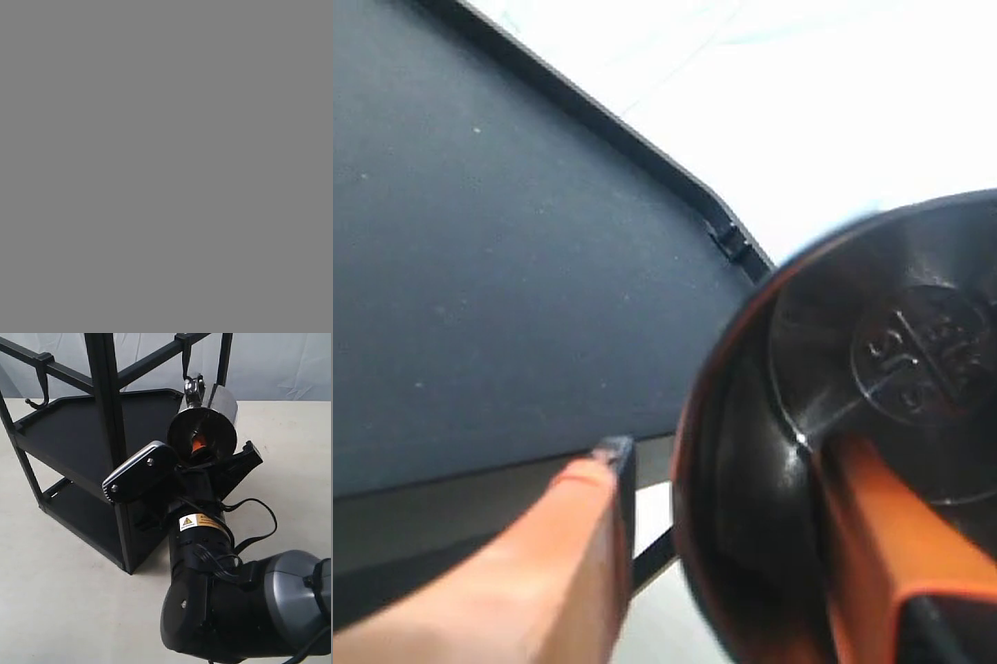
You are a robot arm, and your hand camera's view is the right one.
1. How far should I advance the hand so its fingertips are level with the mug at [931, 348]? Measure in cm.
1.7 cm.
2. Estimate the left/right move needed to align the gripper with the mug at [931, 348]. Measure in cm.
It comes to 3.8 cm to the right.
